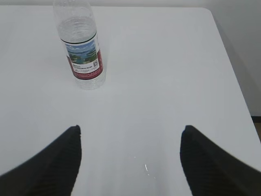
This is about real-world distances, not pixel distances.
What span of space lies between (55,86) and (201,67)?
1.070 ft

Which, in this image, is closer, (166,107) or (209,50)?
(166,107)

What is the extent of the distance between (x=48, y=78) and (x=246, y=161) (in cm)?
41.3

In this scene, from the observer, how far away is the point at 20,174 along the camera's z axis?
0.070 m

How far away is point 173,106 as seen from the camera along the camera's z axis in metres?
0.397

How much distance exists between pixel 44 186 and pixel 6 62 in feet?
1.583

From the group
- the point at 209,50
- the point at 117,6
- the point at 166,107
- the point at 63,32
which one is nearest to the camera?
the point at 63,32

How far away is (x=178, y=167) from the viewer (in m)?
0.325

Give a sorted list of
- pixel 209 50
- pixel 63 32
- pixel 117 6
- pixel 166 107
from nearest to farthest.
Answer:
1. pixel 63 32
2. pixel 166 107
3. pixel 209 50
4. pixel 117 6

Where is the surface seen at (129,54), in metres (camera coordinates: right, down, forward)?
(-0.005, -0.087, 0.486)

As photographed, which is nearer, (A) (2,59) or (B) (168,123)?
(B) (168,123)

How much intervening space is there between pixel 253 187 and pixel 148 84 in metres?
0.369

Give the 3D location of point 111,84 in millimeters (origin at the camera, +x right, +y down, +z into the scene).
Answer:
(-43, -15, 431)

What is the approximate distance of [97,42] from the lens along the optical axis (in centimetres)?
34.9

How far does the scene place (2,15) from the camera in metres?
0.580

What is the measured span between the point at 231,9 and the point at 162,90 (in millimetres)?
401

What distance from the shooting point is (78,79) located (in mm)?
393

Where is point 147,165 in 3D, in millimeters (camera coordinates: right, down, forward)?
(26, 122, 327)

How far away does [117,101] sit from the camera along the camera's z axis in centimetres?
40.3

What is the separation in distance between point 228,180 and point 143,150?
281 millimetres

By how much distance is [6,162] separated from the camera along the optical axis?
0.329 m

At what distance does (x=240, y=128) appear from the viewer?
1.207ft

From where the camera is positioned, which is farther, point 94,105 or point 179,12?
point 179,12
